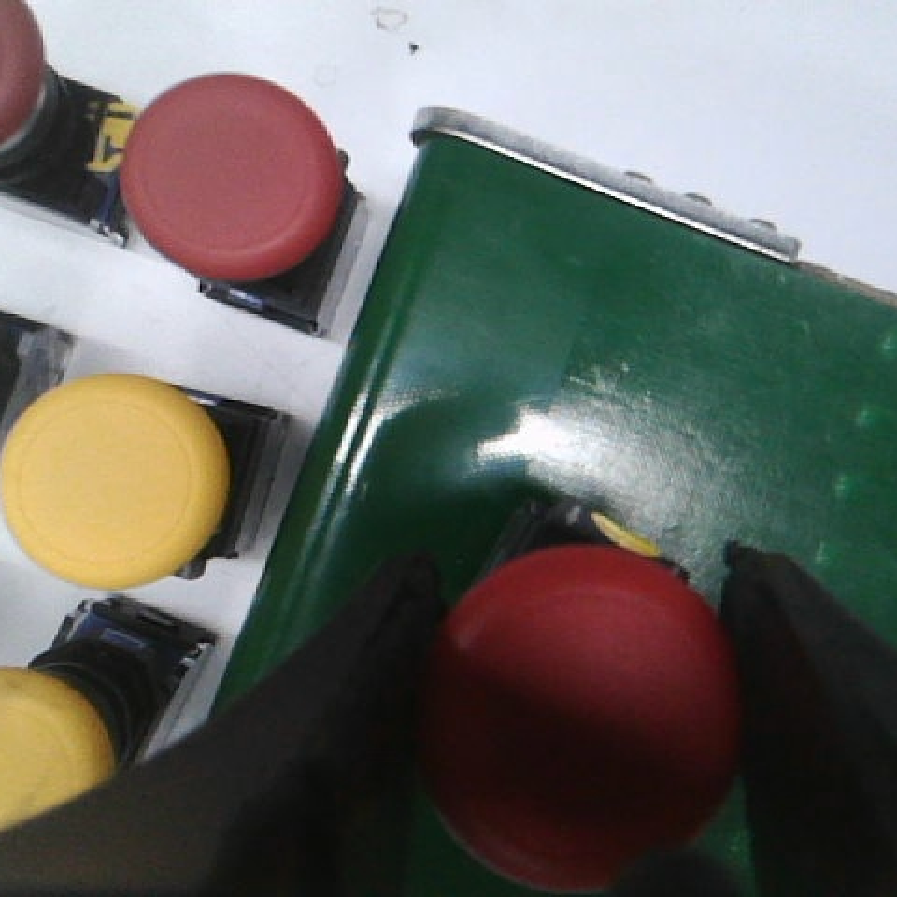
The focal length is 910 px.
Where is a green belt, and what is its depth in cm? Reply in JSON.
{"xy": [875, 541], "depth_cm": 18.7}
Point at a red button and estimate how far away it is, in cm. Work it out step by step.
Location: (580, 731)
Endpoints: (482, 862), (678, 568)
Apparent span = √((678 - 482)² + (862 - 568)²) = 353 px
Actual span ≈ 4.1 cm
Distance from the camera = focal length × actual span / apparent span = 910 × 4.1 / 353 = 10.6 cm
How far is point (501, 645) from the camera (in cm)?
10.8
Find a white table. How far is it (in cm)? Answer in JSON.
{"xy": [761, 92], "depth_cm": 26.2}
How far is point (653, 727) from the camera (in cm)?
10.7
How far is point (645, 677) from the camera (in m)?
0.107
